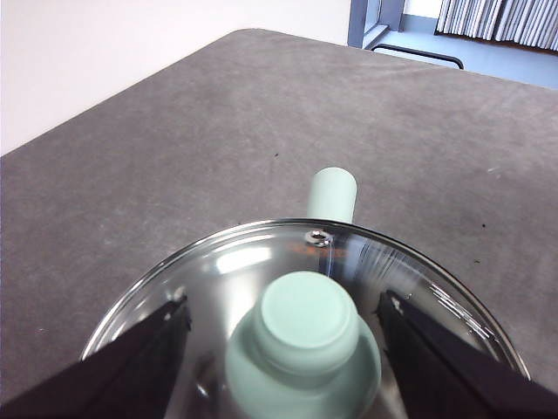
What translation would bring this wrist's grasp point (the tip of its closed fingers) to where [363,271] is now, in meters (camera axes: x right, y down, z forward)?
(0.036, 0.000, 0.064)

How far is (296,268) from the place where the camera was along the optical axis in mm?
194

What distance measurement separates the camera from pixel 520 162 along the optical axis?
1.585 ft

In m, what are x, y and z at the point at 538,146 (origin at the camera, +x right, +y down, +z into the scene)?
(0.324, -0.082, 0.510)

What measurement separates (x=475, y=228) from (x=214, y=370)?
0.330 metres

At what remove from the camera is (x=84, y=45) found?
53.5cm

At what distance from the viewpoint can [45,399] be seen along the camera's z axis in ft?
0.235

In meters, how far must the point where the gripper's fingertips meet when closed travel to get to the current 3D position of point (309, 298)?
0.013

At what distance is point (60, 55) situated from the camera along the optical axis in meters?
0.511

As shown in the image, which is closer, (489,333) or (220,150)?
(489,333)

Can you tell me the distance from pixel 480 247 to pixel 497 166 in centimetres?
14.6

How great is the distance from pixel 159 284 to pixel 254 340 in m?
0.070

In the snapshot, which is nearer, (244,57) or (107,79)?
(107,79)

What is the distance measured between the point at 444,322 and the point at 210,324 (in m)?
0.096

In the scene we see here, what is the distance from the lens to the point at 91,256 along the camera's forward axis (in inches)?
14.46

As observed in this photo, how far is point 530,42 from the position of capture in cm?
282.8

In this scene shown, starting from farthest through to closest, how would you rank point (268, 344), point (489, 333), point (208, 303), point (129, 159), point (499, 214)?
point (129, 159) → point (499, 214) → point (208, 303) → point (489, 333) → point (268, 344)

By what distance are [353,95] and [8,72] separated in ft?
1.484

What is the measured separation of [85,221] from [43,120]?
0.208 m

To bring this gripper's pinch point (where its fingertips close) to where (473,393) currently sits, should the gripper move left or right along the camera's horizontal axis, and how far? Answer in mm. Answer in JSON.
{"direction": "right", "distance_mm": 33}

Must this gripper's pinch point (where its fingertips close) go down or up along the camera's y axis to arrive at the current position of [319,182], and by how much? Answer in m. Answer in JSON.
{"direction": "up", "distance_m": 0.048}

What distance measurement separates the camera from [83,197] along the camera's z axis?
0.429 metres

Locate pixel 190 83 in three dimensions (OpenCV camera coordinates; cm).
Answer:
(-15.2, -20.2, 63.5)

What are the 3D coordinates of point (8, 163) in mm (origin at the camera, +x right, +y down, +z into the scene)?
(-330, -55, 473)

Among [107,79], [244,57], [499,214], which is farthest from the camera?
[244,57]

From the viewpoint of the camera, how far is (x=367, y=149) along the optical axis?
50.2 cm

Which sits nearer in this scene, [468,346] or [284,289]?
[468,346]
